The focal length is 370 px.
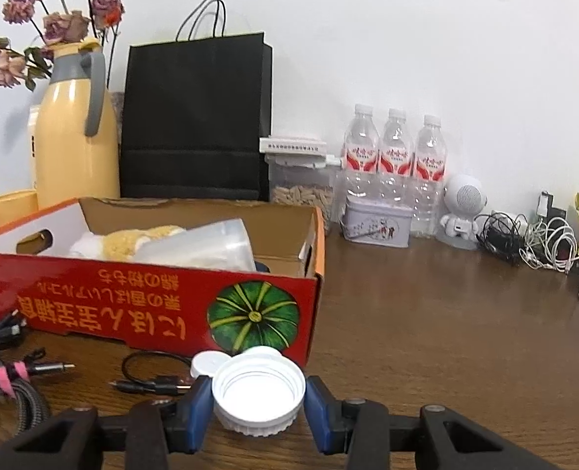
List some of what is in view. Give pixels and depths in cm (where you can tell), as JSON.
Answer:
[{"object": "wide white cap", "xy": [258, 388], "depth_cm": 12.5}, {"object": "red cardboard box", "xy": [111, 302], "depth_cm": 22.8}, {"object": "short black cable", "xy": [158, 381]}]

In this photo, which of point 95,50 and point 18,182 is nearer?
point 95,50

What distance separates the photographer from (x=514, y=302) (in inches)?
15.35

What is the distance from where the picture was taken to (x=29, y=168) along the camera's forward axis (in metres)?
0.731

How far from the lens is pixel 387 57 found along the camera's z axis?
0.614m

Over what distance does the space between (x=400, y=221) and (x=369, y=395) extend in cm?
38.1

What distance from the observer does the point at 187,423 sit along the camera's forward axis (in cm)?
8.3

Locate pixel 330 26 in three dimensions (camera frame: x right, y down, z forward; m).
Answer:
(0.082, -0.399, 0.609)

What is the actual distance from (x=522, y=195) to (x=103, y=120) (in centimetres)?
77.2

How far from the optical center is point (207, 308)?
0.223 m

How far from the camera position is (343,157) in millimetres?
619

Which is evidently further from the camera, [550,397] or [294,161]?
[294,161]

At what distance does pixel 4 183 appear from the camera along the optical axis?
2.450 feet

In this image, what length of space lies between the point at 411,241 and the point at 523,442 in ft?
1.475

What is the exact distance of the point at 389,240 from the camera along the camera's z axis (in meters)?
0.562

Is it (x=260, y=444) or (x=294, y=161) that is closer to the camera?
(x=260, y=444)

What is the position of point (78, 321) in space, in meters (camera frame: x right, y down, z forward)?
(-0.158, 0.061, 0.236)

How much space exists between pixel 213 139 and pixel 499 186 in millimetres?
550
